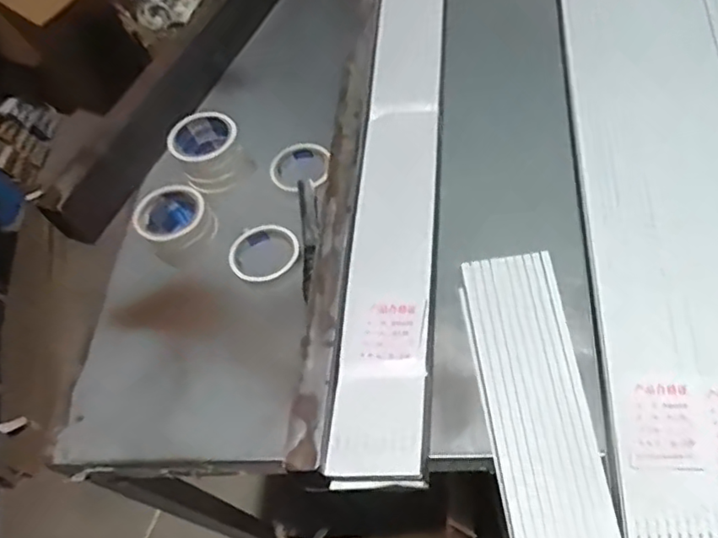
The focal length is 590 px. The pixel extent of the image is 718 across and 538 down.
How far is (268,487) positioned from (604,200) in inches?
34.13

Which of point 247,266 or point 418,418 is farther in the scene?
point 247,266

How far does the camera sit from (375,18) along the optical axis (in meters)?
1.01

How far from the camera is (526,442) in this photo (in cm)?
58.3

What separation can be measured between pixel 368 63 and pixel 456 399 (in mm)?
544

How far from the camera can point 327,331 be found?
0.69 m

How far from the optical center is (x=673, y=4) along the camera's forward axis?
92.0cm

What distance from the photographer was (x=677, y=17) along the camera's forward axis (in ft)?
2.97

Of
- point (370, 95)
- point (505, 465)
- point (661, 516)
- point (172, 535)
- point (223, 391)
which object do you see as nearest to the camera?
point (661, 516)

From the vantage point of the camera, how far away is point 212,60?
41.45 inches

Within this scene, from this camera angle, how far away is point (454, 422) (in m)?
0.67

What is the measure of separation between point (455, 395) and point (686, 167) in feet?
1.41

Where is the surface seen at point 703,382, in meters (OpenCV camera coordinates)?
(0.368, 0.118, 0.566)

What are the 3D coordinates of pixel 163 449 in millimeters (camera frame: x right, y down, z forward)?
(-224, 214, 727)

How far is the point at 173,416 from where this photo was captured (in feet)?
2.43

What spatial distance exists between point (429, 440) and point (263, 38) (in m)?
0.79

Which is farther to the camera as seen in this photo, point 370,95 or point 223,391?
point 370,95

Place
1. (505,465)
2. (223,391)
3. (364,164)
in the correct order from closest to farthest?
(505,465)
(223,391)
(364,164)

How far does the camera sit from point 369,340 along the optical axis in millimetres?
678

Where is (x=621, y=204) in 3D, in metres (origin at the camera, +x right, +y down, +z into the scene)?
(0.334, -0.084, 0.722)

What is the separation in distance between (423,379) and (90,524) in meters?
1.28

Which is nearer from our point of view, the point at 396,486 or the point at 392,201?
the point at 396,486

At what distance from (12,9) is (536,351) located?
6.278 feet
